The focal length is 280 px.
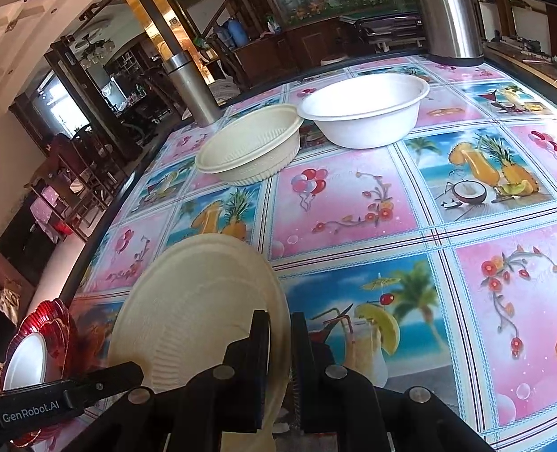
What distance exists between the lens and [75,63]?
2797 millimetres

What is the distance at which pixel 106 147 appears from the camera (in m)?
2.866

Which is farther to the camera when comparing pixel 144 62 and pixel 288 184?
pixel 144 62

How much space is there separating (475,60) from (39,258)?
4.662 meters

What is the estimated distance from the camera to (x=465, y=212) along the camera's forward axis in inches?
7.31

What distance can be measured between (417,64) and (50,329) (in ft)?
2.572

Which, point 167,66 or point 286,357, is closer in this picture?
point 286,357

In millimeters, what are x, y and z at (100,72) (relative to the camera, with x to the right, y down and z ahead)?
(-3944, -3549, 4498)

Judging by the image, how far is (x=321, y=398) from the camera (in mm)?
67

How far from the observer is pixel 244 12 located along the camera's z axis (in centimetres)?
253.4

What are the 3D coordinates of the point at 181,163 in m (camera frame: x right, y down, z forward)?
(-0.181, -0.119, 0.487)

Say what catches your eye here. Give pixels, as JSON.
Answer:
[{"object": "ribbed cream bowl", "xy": [250, 153]}, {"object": "white bowl", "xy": [364, 109]}]

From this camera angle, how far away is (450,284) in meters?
0.154

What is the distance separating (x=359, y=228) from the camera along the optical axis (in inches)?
8.54

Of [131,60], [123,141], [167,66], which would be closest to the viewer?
[167,66]

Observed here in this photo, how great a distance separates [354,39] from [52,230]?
436.5cm

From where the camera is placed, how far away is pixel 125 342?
147 millimetres

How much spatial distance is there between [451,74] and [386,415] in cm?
53.7
